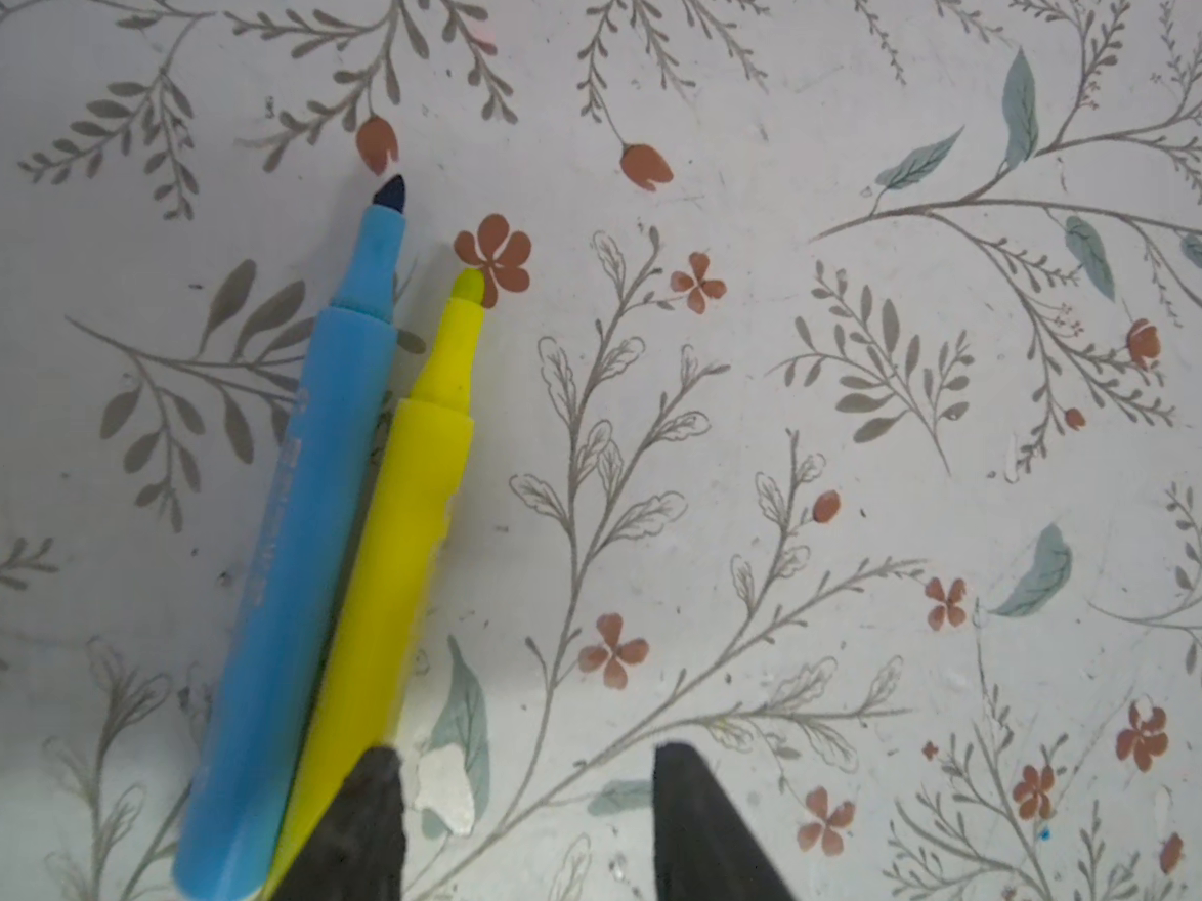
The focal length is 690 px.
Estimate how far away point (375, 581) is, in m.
0.120
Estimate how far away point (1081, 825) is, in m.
0.168
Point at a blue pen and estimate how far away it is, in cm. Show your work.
Location: (242, 783)
Edge pixels: (258, 542), (343, 565)
Size in pixels = sqrt((343 - 258)^2 + (565 - 542)^2) = 88 px
Real size ≈ 1.5 cm
Depth = focal length * real size / size in pixels = 690 * 1.5 / 88 = 11.8 cm
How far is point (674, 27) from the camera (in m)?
0.153
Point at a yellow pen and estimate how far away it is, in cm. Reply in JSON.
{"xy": [358, 701], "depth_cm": 11.7}
